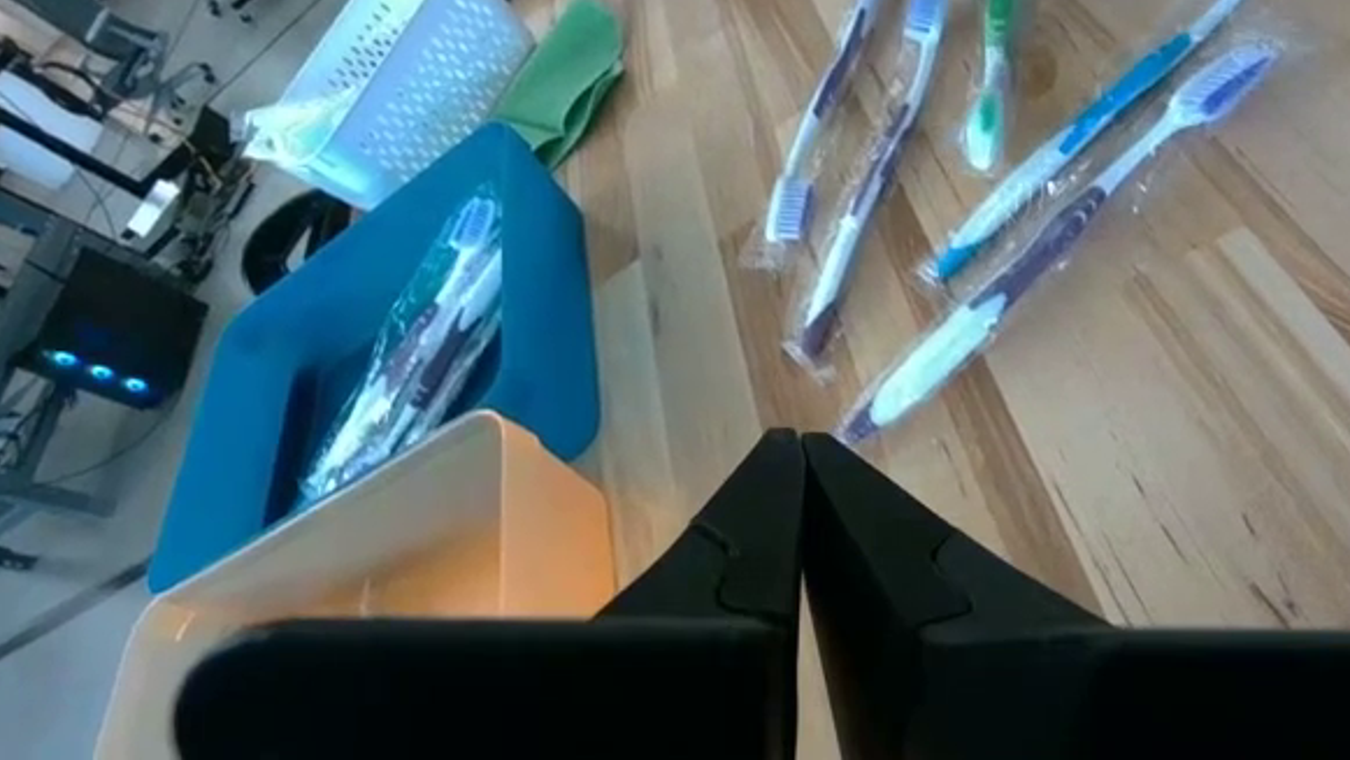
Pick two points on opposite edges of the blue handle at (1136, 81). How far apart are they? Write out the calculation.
Actual span ≈ 5.9 cm
Edge pixels: (1060, 148), (1188, 37)
Span in the image = √((1188 − 1060)² + (148 − 37)²) = 169 px
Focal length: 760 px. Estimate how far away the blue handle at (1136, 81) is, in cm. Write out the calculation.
Distance = focal length × actual span / span in the image = 760 × 5.9 / 169 = 26.5 cm
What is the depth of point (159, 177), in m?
3.69
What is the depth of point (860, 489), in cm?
8.5
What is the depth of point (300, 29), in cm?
434.1
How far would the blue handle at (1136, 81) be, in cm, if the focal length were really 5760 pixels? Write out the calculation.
Distance = focal length × actual span / span in the image = 5760 × 5.9 / 169 = 201.1 cm
